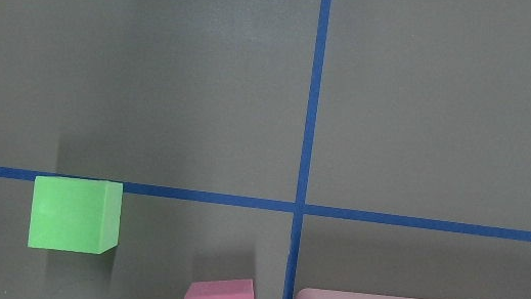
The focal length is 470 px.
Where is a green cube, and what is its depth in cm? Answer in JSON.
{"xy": [76, 212], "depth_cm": 39.9}
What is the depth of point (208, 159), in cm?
46.4
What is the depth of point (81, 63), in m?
0.457
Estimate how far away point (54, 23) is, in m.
0.455
